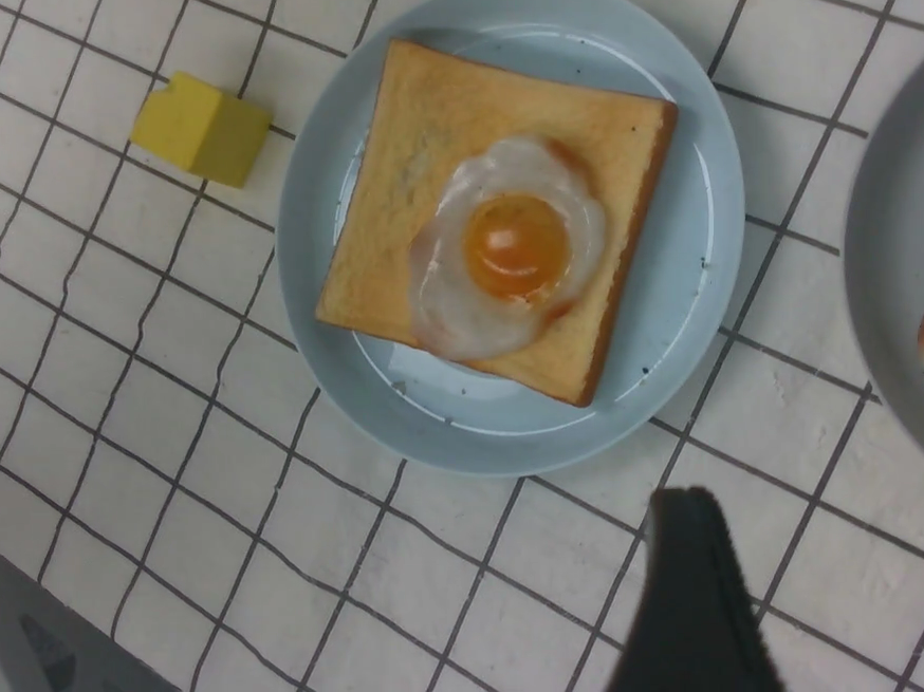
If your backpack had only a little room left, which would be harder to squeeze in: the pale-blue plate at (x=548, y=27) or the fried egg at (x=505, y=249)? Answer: the pale-blue plate
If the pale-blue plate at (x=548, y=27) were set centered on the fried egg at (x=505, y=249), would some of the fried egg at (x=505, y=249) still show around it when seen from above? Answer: no
